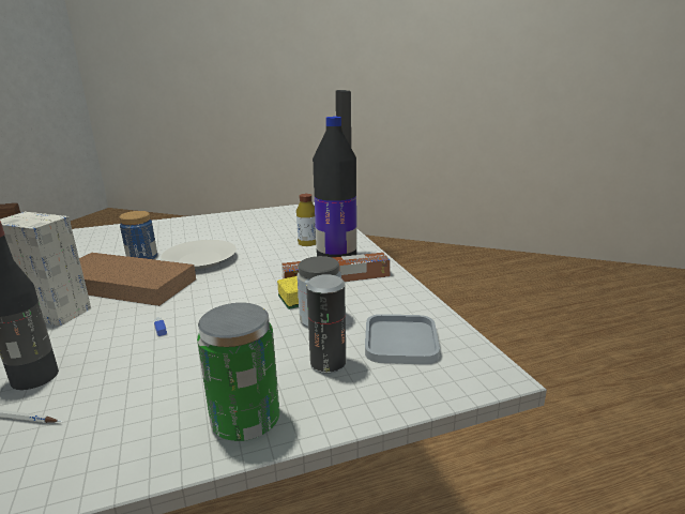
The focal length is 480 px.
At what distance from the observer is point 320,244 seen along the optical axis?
1.00 meters

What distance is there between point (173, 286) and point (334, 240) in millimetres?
326

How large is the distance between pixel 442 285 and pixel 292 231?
1846 millimetres

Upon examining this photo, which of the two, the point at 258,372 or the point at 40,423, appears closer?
the point at 258,372

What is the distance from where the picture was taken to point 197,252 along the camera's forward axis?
112.0 cm

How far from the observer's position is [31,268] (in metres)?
0.79

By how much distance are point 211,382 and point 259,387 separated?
0.05 meters

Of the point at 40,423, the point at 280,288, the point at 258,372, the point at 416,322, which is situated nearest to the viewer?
the point at 258,372

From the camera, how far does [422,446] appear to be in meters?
1.71

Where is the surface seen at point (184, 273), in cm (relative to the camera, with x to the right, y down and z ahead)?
(-31.2, 3.3, 94.4)

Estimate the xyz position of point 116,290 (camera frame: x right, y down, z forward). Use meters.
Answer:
(-0.425, 0.063, 0.899)

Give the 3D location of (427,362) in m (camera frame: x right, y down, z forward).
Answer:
(0.124, 0.154, 0.697)

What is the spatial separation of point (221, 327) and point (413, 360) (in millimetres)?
302

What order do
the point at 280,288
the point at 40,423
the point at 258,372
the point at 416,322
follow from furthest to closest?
the point at 280,288 → the point at 416,322 → the point at 40,423 → the point at 258,372

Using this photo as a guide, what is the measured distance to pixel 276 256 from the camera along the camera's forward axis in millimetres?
1097

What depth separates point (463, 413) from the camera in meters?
0.60

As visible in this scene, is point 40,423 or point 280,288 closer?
point 40,423

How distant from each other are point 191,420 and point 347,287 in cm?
42.1

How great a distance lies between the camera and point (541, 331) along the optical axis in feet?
7.92

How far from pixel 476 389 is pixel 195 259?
0.69m

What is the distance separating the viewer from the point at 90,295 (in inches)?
36.40

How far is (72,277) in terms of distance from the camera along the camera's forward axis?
0.83m
